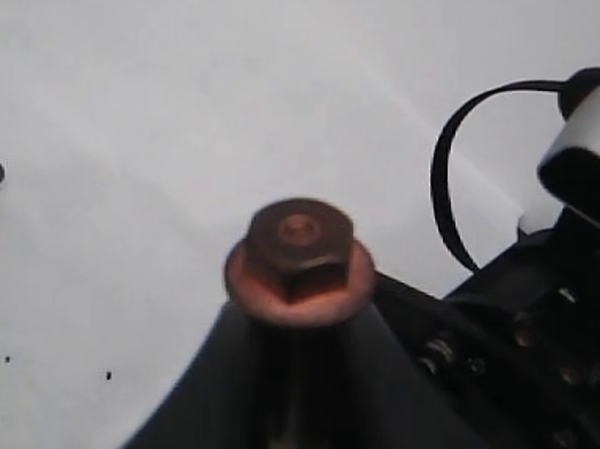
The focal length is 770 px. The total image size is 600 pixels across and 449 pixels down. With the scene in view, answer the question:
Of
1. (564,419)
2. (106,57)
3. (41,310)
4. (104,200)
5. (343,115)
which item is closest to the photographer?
(564,419)

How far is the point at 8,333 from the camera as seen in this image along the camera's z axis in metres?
0.365

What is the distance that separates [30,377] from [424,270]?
343 millimetres

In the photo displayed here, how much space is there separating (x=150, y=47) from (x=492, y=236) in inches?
14.39

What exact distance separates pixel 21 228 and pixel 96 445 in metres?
0.117

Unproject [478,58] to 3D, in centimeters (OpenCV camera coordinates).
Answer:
(16.9, -15.7, 72.4)

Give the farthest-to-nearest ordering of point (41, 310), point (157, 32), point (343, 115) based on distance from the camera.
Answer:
point (343, 115), point (157, 32), point (41, 310)

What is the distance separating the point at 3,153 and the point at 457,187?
0.453 meters

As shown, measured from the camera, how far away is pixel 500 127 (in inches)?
30.10

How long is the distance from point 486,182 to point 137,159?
16.54 inches

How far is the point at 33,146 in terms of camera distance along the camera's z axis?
437 millimetres

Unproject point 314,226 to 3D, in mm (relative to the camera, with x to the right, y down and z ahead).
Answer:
(2, 0, 97)

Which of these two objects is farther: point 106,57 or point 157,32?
point 157,32

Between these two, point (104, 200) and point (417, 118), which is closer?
point (104, 200)

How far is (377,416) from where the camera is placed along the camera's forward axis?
0.085 m

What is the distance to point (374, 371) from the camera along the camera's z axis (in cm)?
9.4

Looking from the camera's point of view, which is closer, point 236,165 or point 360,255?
point 360,255

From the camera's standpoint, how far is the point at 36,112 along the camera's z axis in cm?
45.2

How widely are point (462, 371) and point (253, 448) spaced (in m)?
0.107

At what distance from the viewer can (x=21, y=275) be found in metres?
0.386

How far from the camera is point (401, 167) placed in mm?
696

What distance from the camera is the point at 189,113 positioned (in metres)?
0.544

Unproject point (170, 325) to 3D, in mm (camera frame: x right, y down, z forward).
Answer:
(-70, 55, 428)
